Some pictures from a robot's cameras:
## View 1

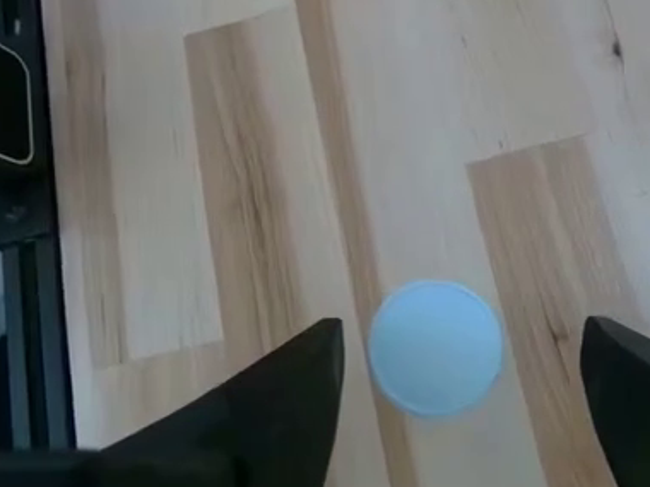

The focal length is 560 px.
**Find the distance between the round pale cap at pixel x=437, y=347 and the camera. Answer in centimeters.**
10.6 cm

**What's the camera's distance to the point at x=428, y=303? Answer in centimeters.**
10.8 cm

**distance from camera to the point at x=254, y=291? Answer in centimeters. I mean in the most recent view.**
18.8 cm

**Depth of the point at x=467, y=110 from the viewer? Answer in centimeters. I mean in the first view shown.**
17.6 cm

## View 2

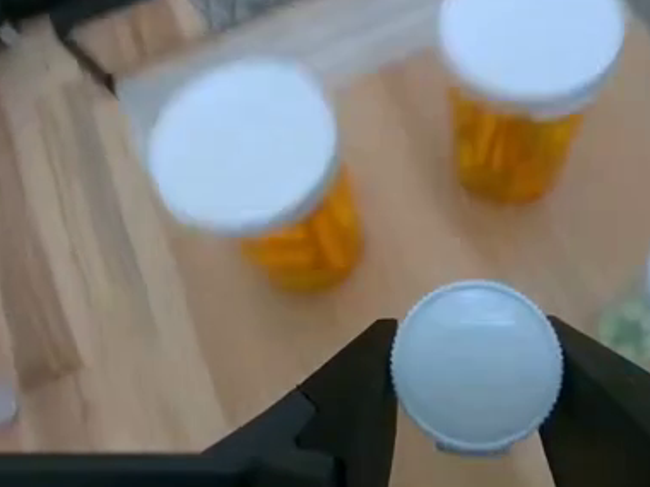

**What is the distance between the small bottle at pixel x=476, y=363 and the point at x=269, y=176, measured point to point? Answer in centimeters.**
6.5 cm

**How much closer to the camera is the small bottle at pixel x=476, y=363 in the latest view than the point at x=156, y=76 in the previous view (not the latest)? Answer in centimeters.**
13.2 cm

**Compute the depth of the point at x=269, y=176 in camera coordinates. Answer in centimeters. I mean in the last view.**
12.6 cm

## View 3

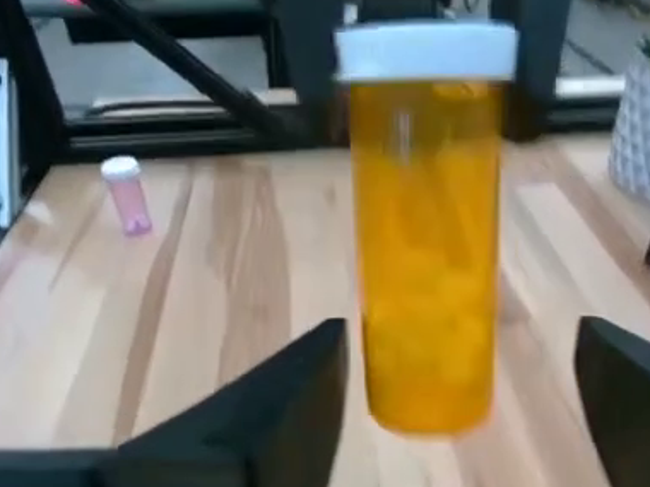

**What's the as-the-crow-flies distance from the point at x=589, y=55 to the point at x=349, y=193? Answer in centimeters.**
343.6 cm

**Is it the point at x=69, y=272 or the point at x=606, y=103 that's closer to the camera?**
The point at x=69, y=272

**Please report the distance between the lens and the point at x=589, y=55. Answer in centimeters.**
331.5 cm

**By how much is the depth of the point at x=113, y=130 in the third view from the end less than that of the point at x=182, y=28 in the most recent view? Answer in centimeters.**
69.3 cm

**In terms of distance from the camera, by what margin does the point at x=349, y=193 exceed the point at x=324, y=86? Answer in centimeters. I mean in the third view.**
45.1 cm

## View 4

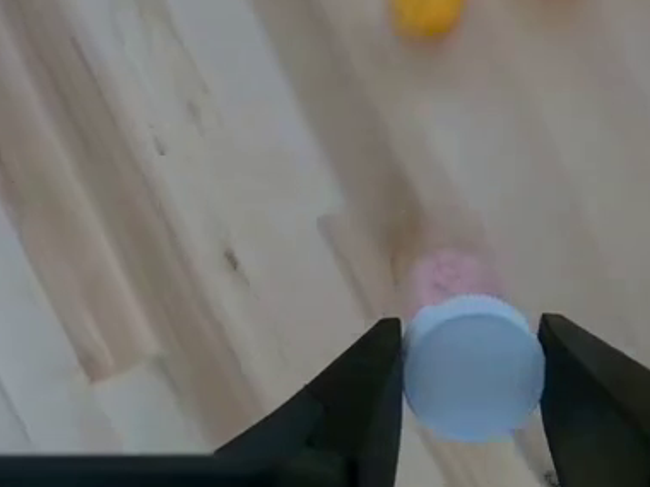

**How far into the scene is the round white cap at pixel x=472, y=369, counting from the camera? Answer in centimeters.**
9.4 cm

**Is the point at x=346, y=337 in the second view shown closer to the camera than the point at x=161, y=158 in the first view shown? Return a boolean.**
True

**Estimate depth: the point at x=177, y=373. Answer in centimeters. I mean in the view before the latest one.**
37.0 cm

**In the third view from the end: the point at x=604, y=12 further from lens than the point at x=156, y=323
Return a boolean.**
False

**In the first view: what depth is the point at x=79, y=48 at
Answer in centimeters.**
22.7 cm

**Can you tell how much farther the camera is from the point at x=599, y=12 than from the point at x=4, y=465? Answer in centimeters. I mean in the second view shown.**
8.0 cm

